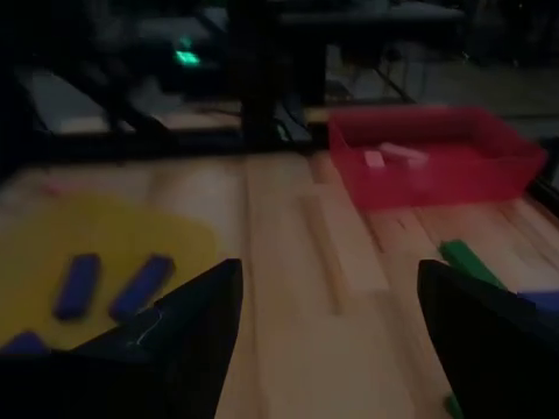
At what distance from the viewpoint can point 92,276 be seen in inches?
15.03

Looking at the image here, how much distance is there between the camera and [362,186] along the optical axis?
1.495 ft

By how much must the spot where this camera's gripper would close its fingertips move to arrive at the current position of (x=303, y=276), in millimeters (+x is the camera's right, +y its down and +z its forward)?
(9, 49, 276)

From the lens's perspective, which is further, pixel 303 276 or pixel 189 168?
pixel 189 168

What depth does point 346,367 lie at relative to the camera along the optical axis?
30.2cm

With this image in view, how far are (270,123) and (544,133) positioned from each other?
2.822 meters

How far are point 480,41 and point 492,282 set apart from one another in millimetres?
4674

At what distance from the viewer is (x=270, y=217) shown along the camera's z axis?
468mm

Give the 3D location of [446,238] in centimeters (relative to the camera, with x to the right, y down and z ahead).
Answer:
(19.5, 3.3, 42.9)

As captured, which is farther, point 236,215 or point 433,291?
point 236,215

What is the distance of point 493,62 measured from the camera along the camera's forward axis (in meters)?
4.023

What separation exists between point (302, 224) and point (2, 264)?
12.54 inches

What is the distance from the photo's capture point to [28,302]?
363 millimetres

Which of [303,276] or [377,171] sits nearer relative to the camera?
[303,276]

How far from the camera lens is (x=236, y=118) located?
27.35 inches

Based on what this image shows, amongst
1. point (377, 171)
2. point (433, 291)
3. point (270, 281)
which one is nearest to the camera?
point (433, 291)

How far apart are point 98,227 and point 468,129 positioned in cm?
56.7

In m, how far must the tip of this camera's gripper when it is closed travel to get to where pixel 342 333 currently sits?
0.240

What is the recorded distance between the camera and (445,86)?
3.385m

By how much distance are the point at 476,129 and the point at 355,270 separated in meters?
0.366

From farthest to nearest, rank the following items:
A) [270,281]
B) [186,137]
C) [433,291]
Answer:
[186,137], [270,281], [433,291]

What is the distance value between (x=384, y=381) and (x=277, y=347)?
90mm

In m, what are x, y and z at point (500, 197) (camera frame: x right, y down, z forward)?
(0.294, -0.016, 0.487)

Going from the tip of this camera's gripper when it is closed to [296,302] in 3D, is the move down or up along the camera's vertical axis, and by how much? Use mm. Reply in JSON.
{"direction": "down", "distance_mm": 69}

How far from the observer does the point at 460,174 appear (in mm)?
457

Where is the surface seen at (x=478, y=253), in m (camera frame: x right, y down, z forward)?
(0.221, 0.048, 0.408)

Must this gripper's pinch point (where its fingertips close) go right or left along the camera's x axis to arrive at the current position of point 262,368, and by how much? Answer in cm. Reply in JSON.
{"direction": "left", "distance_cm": 2.9}
